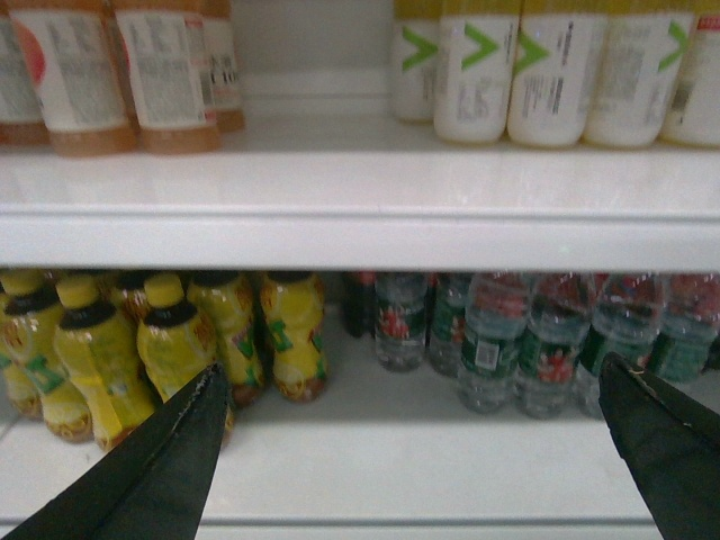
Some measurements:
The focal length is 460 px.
In camera coordinates, the point at (458, 280) has a depth of 504 mm.
The point at (196, 297) is at a depth of 448 mm.
The depth of the point at (659, 349) is 477 mm.
Relative to the camera, the point at (649, 359) sits at a depth of 490 mm.
Of the point at (113, 494) and the point at (687, 115), nearest the camera position is the point at (113, 494).
As far as I can tell, the point at (516, 448) is 487 mm from the camera.
